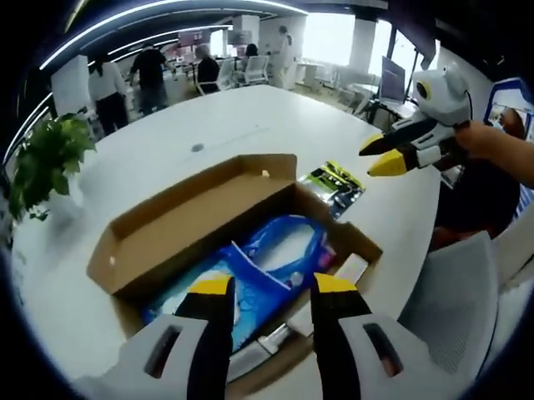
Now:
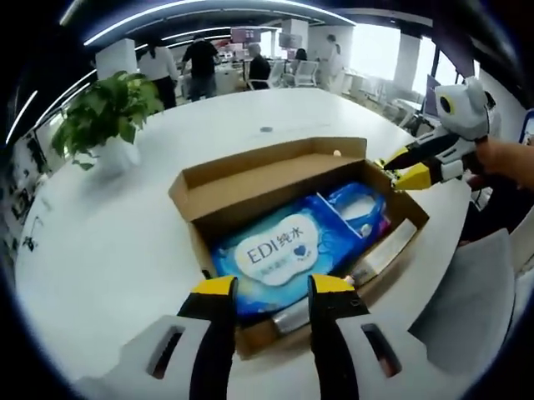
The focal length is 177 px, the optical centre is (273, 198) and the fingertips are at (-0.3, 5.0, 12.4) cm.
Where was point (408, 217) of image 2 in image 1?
[355, 252]
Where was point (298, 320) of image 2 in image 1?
[242, 367]
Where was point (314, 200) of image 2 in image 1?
[229, 252]
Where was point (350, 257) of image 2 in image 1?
[276, 312]
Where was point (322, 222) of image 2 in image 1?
[241, 276]
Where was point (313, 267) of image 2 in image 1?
[237, 325]
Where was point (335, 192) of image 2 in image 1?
[260, 231]
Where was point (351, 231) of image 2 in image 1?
[276, 283]
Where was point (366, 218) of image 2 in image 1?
[296, 265]
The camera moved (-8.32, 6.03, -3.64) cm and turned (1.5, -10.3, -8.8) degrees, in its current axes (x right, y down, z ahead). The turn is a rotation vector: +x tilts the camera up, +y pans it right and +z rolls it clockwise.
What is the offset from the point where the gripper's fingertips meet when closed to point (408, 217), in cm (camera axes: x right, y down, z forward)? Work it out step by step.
In image 1: (355, 252)
Lens distortion: large, but it has little effect on this depth
Without the rotation = (355, 252) rotated by (-1.5, 10.3, 8.8) degrees = (387, 279)
Shift in y = 279 - 217 = 62 px
Pixels from centre = 279 - 198 = 81 px
Depth = (focal length * move down - pixels from centre * move ahead) / shift = (177 * 6.03 - 81 * (-3.64)) / 62 = (1067.31 - (-294.84)) / 62 = 1362.15 / 62 = 22.0 cm
Right of the camera ≈ 21.6 cm
Down from the camera ≈ 3.1 cm
From the fingertips = (right, down, depth) - fingertips = (21.6, 3.1, 22.0) - (-0.3, 5.0, 12.4) = (21.9, -1.9, 9.6) cm
Between the fingers? no
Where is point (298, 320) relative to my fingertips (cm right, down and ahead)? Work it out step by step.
In image 1: (242, 367)
Lens distortion: too large to triangulate
Depth by eye ≈ 16.0 cm
Right of the camera ≈ 2.8 cm
Down from the camera ≈ 13.5 cm
From the fingertips = (right, down, depth) - fingertips = (2.8, 13.5, 16.0) - (-0.3, 5.0, 12.4) = (3.1, 8.5, 3.6) cm
Between the fingers? no
